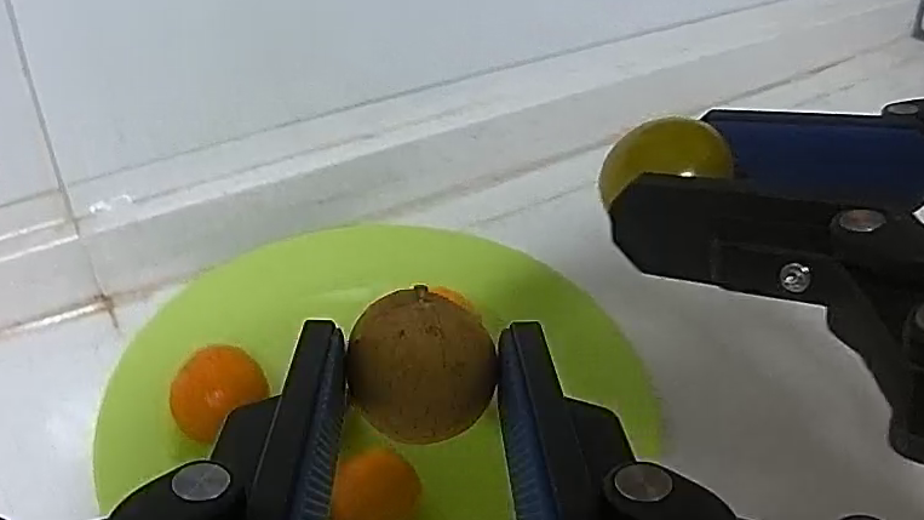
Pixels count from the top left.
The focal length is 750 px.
For the brown round fruit at (x=418, y=350) to get to the large orange at (x=217, y=378), it must be dragged across the image to the left.
the depth move for the large orange at (x=217, y=378) to reach the brown round fruit at (x=418, y=350), relative to the camera, is closer
